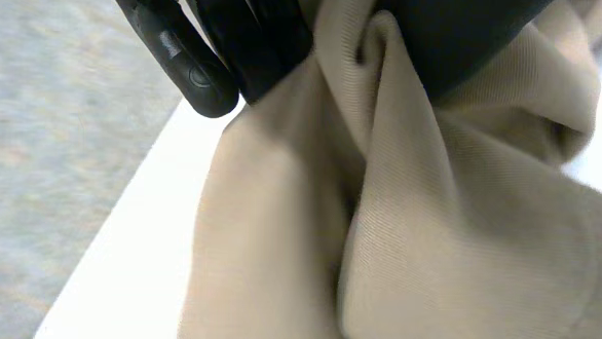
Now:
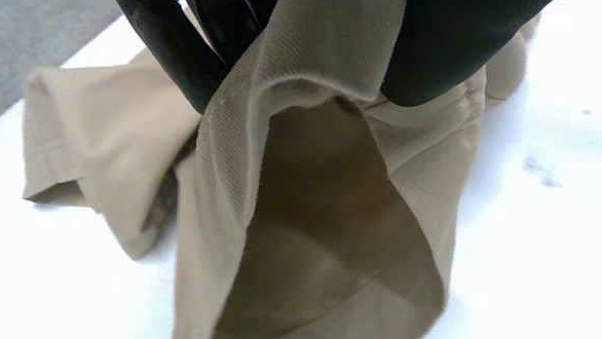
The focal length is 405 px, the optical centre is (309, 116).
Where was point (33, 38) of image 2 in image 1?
[150, 79]
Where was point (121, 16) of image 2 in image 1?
hidden
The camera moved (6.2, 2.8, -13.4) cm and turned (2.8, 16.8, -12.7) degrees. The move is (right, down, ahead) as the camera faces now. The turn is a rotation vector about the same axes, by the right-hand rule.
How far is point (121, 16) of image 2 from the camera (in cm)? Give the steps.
Same point in image 1: hidden, so can't triangulate
Depth ≈ 68.3 cm
